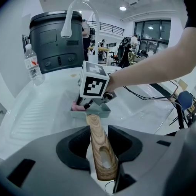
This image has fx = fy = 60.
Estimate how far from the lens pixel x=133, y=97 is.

approx. 0.304 m

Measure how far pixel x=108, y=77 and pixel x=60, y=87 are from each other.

approx. 0.299 m

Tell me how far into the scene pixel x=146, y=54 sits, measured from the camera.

approx. 2.021 m

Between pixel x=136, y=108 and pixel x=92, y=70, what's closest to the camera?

pixel x=92, y=70

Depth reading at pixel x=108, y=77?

approx. 0.137 m

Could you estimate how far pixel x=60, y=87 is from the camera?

approx. 0.305 m

